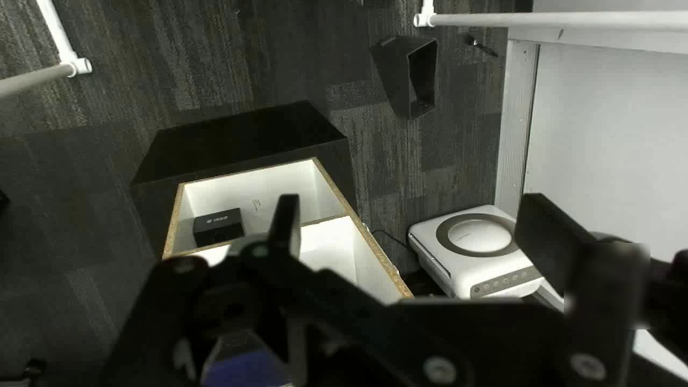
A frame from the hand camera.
**9 inches — is the point at (x=261, y=360) closer than that to the camera?**
Nope

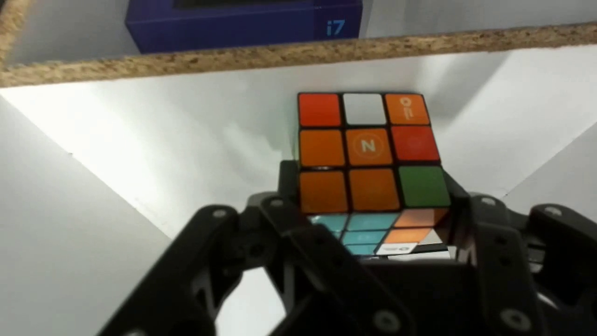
**3 inches — is the point at (x=141, y=157) closer than that to the camera?**
Nope

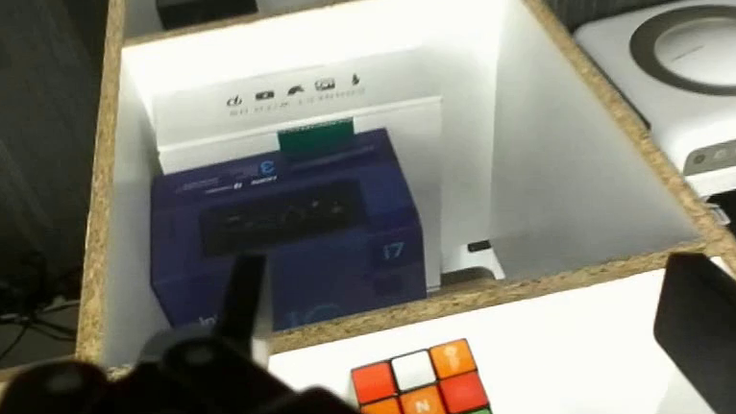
**8 inches — is the point at (x=587, y=149) closer than that to the camera?**
Nope

